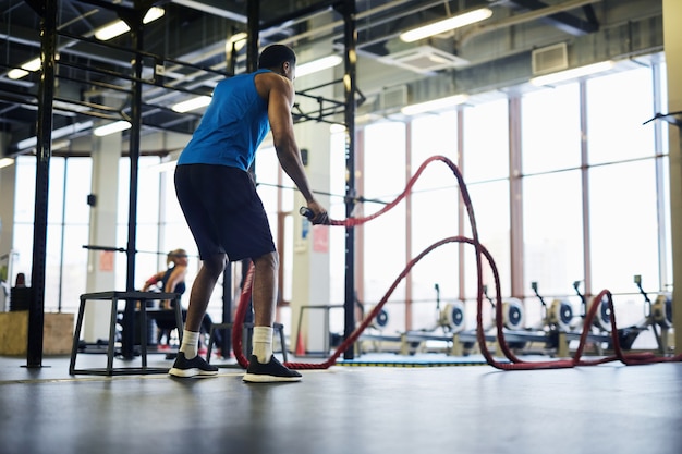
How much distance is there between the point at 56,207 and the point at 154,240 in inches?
83.3

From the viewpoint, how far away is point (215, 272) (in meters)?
3.69

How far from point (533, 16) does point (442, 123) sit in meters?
4.91

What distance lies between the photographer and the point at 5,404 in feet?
7.58

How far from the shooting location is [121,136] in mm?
16391

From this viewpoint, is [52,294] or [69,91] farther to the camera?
[52,294]

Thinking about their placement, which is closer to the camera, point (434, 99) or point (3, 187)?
point (434, 99)

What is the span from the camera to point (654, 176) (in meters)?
12.2

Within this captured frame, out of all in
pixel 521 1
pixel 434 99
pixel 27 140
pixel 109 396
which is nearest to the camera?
pixel 109 396

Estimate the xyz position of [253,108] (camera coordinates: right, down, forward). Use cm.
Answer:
(-39, -52, 357)

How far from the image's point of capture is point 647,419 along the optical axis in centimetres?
200

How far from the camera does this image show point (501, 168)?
14.1 m

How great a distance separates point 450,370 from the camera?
4.73 metres

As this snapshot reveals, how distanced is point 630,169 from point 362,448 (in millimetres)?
11868

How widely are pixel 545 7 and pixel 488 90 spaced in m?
2.50

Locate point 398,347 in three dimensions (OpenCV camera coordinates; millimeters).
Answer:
(1078, 2280, 15227)

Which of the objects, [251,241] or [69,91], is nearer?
[251,241]

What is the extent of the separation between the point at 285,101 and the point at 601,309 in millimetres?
8259

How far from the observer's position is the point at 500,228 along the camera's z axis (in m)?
14.1

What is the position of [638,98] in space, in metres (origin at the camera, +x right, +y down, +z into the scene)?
(4.53, -1.95, 12.27)

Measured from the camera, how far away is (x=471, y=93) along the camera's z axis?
42.1 ft

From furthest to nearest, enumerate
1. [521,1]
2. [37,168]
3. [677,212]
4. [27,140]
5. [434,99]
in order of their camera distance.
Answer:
[27,140] → [434,99] → [521,1] → [677,212] → [37,168]

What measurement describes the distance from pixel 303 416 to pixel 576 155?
11880 mm
